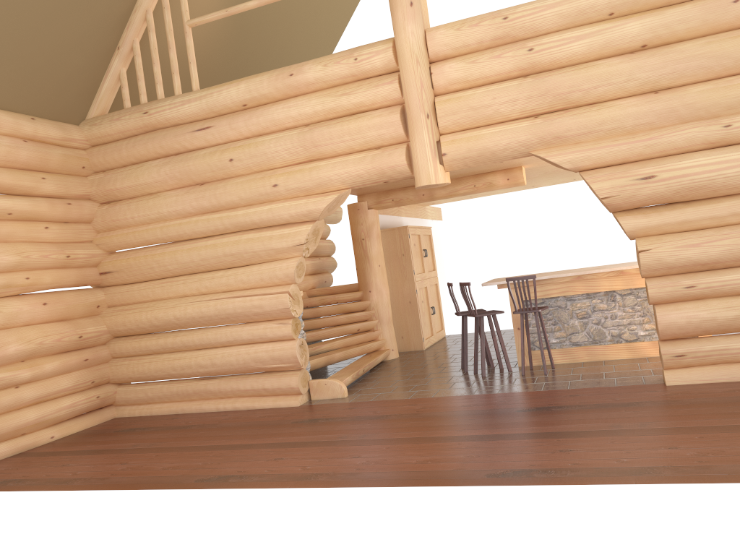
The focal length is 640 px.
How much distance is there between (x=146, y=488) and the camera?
228 inches

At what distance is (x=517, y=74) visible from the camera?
7.52 metres

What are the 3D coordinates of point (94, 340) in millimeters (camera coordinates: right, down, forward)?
(-4001, 907, 9299)

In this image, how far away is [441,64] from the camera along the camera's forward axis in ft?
25.4

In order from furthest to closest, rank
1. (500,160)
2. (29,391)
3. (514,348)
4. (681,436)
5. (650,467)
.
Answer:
(514,348)
(29,391)
(500,160)
(681,436)
(650,467)

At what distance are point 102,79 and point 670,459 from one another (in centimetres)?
888

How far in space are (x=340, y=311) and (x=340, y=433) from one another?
191 inches

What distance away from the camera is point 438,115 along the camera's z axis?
304 inches

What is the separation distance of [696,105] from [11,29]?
26.3ft

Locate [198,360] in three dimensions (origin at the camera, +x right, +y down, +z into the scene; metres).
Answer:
(-2.42, 1.18, 9.05)

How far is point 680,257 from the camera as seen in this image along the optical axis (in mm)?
6878

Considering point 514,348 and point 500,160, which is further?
point 514,348

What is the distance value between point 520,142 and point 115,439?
6.14 m

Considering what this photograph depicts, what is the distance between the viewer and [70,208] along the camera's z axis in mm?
9087

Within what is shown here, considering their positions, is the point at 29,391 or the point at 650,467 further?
the point at 29,391

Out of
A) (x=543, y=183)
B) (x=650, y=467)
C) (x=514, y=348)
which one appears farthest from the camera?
(x=543, y=183)

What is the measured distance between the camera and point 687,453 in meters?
4.80

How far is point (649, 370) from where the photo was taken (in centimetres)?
782

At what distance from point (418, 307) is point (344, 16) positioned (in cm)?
677

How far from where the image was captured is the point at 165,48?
1018 cm

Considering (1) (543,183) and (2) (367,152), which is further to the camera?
(1) (543,183)

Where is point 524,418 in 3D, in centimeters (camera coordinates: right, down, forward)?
(154, 141, 639)

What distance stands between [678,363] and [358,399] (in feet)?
12.7
